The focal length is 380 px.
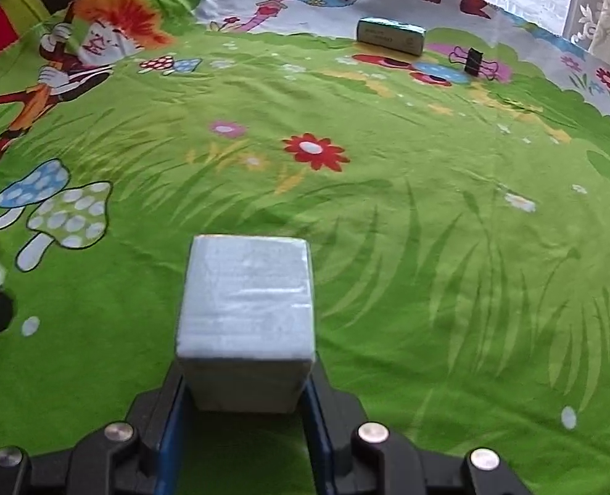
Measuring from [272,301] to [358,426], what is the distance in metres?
0.04

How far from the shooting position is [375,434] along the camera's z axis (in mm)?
75

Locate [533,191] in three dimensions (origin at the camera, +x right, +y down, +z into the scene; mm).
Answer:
(148, -36, 210)

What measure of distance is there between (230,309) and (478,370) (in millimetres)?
102

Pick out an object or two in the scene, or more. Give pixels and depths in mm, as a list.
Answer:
- teal carton [390,37]: 344 mm
- black binder clip [473,61]: 325 mm

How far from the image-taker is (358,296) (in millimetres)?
152

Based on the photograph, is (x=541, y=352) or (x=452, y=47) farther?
(x=452, y=47)

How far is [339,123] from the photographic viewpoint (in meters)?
0.24

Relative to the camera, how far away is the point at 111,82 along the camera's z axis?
0.28m

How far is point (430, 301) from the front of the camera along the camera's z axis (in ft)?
0.50

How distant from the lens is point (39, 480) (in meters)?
0.05

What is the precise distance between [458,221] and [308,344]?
13.1 centimetres

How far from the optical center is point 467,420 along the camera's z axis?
119mm

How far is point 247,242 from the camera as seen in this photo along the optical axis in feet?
0.34

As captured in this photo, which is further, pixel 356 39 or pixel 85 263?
pixel 356 39

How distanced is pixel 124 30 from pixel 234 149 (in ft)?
0.88

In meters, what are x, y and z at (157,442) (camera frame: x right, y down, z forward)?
(-0.030, 0.041, 0.067)

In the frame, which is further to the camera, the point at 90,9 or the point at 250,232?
the point at 90,9
